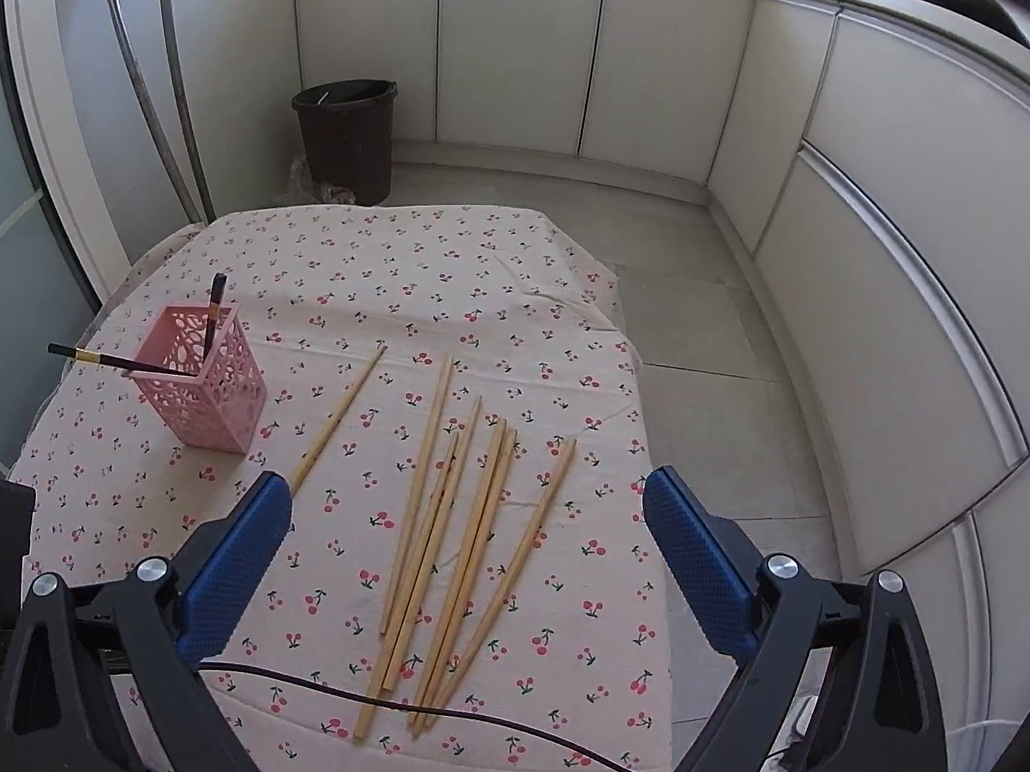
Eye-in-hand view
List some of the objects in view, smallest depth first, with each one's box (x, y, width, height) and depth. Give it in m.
wooden chopstick: [353, 432, 105, 308], 0.220 m
wooden chopstick: [410, 428, 107, 306], 0.246 m
wooden chopstick: [384, 396, 98, 295], 0.264 m
pink plastic basket: [128, 304, 138, 149], 0.279 m
wooden chopstick: [433, 439, 144, 268], 0.281 m
wooden chopstick: [413, 418, 94, 287], 0.283 m
wooden chopstick: [379, 355, 73, 282], 0.296 m
brown trash can: [292, 80, 105, 126], 0.871 m

